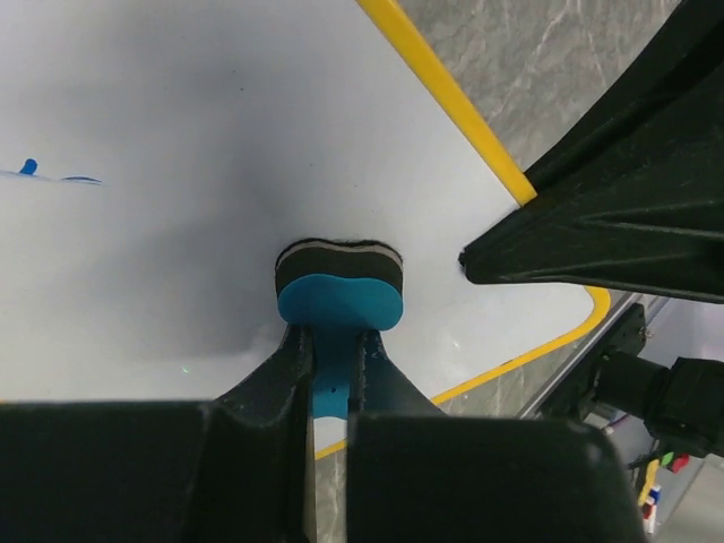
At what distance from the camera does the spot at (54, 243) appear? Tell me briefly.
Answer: Its depth is about 12.0cm.
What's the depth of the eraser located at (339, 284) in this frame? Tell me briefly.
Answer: Estimated at 11.9cm.
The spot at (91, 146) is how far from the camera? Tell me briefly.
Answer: Estimated at 10.3cm.
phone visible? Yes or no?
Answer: no
